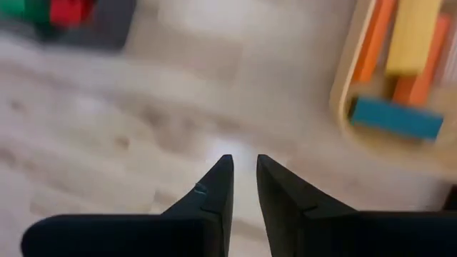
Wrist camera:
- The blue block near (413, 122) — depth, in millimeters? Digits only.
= 205
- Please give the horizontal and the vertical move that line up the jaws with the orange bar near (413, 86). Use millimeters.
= right 147; up 20
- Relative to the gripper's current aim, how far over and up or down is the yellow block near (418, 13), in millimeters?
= right 142; up 77
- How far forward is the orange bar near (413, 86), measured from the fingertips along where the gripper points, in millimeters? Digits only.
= 100
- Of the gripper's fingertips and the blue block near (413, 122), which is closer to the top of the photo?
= The blue block near (413, 122)
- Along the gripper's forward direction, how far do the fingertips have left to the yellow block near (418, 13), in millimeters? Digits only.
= 109
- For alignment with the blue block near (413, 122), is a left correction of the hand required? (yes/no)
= No
